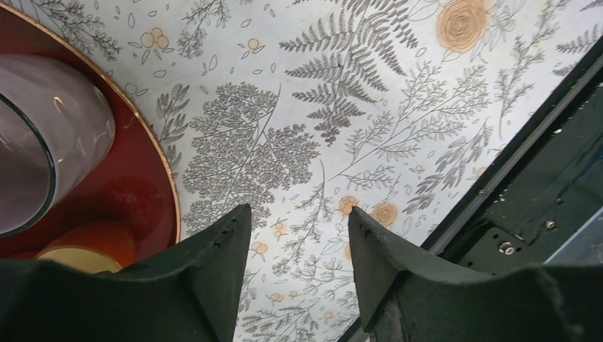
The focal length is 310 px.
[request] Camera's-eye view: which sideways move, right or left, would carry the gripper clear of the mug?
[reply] right
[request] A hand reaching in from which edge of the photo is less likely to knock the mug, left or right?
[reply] right
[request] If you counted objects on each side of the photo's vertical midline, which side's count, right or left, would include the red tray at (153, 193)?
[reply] left
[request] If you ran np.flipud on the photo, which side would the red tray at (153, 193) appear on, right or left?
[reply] left
